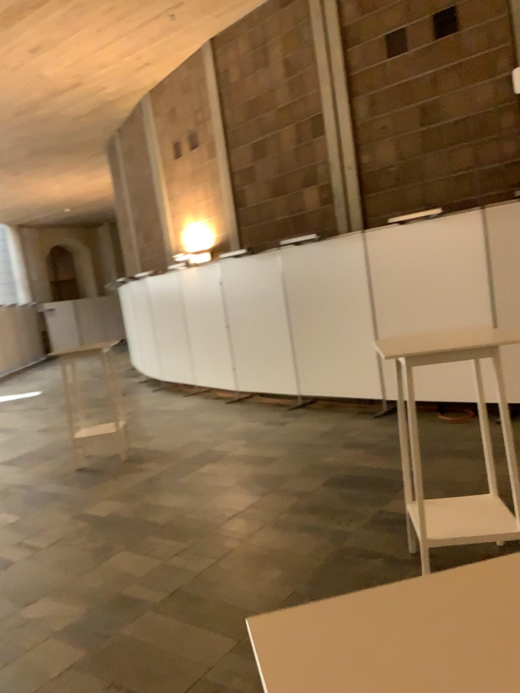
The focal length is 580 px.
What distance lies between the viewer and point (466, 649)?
59 centimetres

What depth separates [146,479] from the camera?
16.2 feet

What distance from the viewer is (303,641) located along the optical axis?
2.08ft

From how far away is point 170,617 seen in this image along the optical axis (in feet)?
9.30

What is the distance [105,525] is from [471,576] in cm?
378

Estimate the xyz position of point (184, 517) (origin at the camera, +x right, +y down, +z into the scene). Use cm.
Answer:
(-52, 124, 404)

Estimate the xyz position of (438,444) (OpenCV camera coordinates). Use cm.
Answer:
(148, 86, 477)

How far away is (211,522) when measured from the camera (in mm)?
3889

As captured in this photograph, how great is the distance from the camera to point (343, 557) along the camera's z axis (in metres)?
3.18

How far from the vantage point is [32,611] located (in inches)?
121

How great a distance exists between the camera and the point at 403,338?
2863 mm

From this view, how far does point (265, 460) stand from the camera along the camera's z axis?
4.98 metres

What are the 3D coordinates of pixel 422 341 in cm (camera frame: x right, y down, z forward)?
(79, 1, 282)

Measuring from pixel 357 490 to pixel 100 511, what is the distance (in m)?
1.92

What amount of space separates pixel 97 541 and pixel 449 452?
2674 millimetres

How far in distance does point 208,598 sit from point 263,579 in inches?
12.2
